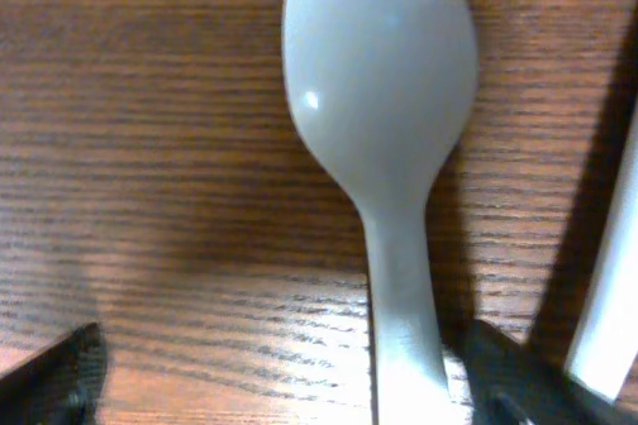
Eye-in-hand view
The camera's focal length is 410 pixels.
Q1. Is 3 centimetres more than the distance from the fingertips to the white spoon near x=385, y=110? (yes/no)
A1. no

